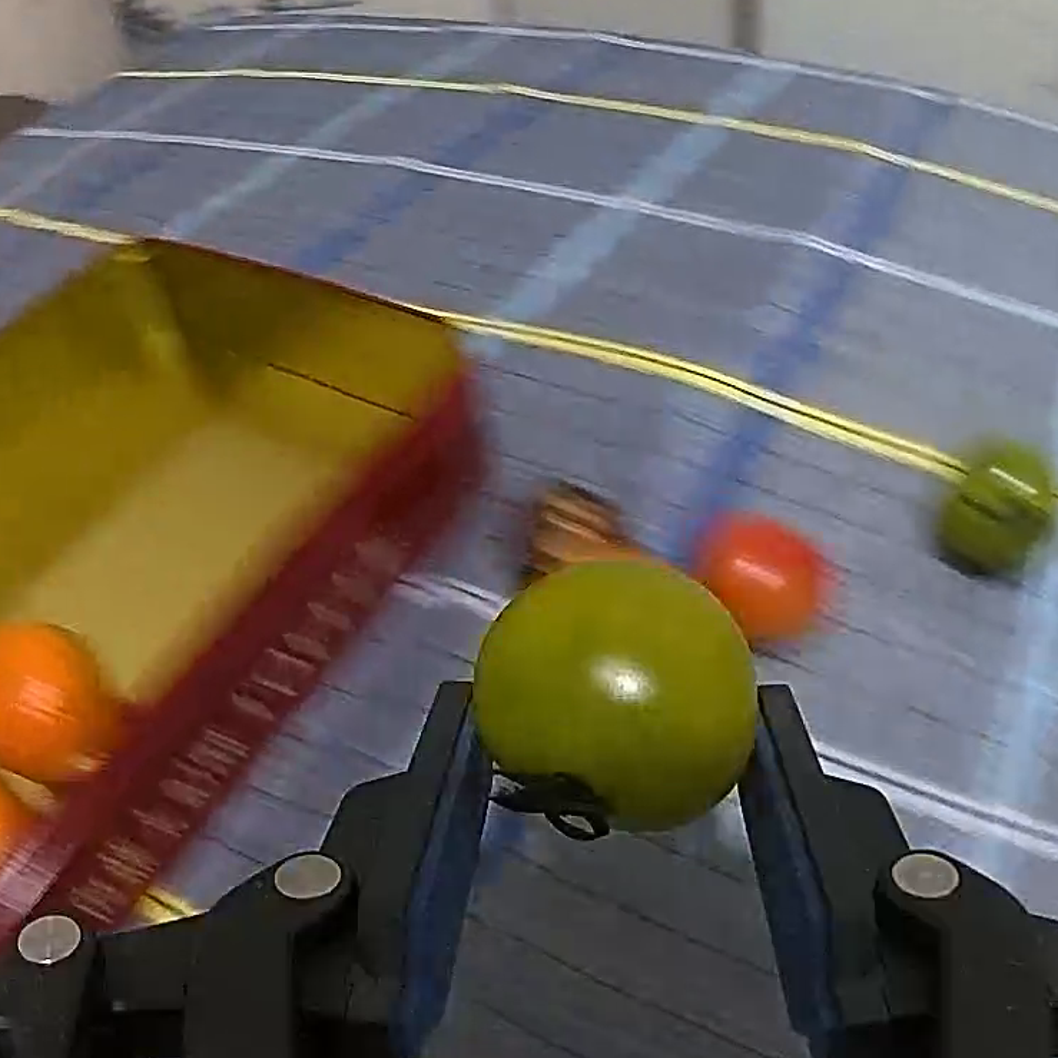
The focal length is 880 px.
If the green tomato at (613, 677) were pushed sideways until it fit snugly against the orange tomato at (40, 710), which way would it travel in the photo, right or left?
left

After flipping this image so top swaps with bottom, is the orange tomato at (40, 710) on the right or left?
left

